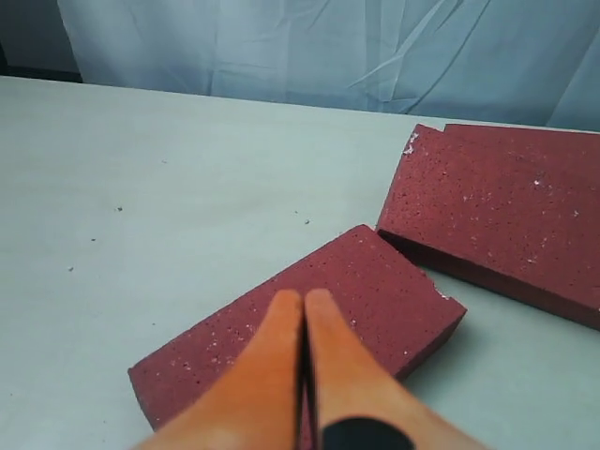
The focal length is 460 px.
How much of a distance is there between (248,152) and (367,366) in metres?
0.510

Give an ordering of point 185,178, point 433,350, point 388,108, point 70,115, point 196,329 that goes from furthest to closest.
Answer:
1. point 388,108
2. point 70,115
3. point 185,178
4. point 433,350
5. point 196,329

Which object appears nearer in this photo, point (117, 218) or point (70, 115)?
point (117, 218)

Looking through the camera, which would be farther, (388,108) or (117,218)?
(388,108)

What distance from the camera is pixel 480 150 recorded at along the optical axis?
0.457m

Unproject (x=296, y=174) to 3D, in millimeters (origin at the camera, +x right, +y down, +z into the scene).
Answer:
(-3, -35, 555)

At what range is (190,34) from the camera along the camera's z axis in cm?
62.7

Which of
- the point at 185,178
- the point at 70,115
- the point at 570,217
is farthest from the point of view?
the point at 70,115

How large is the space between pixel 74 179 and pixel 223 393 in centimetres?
50.3

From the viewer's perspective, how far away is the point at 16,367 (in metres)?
0.364

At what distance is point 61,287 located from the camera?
417 mm

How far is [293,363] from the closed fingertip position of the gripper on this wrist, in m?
0.037

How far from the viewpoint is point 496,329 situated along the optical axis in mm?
427

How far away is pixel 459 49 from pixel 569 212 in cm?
28.3

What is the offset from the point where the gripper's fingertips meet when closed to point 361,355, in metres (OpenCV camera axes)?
(0.010, -0.004, -0.036)

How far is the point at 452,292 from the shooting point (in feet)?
1.481

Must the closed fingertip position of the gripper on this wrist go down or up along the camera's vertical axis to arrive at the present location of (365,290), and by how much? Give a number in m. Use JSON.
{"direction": "down", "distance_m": 0.040}

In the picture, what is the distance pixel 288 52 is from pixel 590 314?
0.467 m

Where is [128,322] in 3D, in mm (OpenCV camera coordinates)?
(-146, 102, 399)

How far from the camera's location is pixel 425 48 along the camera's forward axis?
621 mm

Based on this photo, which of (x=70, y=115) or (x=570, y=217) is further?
(x=70, y=115)

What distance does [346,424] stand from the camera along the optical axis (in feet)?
0.206

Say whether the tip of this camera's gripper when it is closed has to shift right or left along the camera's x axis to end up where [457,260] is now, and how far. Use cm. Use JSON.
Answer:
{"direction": "right", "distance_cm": 14.3}

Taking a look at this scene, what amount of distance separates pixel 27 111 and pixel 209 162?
0.812 ft

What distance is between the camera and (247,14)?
0.604 metres

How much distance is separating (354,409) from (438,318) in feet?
1.076

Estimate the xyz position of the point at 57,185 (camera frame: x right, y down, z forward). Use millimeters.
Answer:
(-261, -20, 505)
